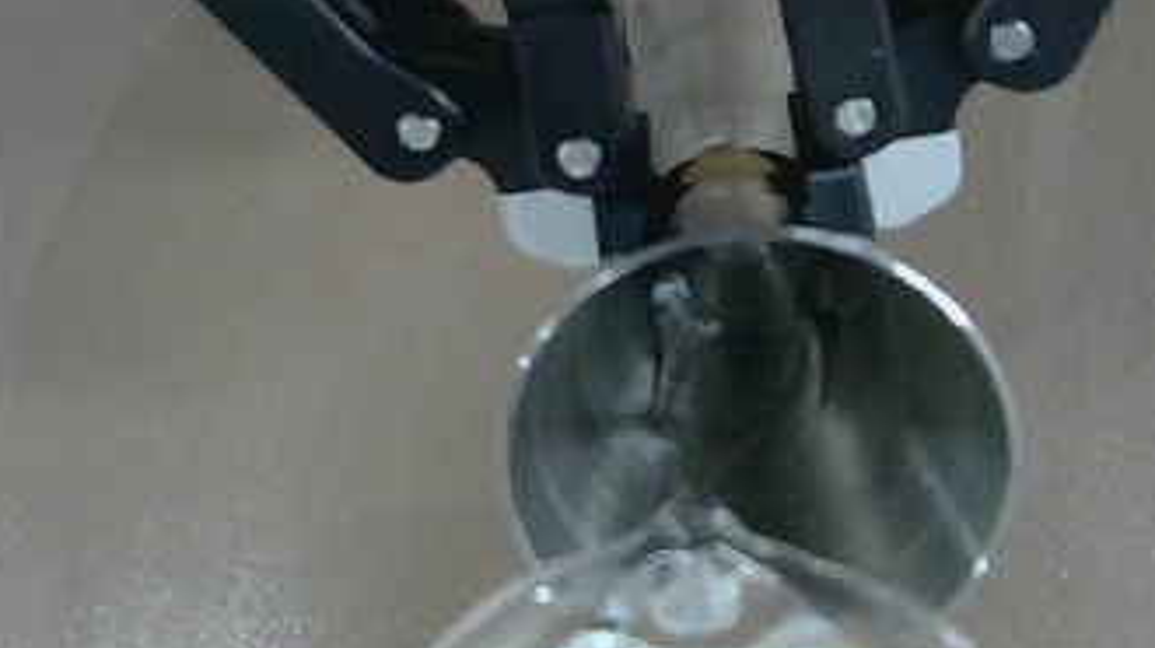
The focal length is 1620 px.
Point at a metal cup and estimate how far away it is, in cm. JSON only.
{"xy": [782, 376], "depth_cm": 16.5}
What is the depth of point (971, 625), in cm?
32.5
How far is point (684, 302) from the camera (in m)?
0.160
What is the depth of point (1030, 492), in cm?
32.5
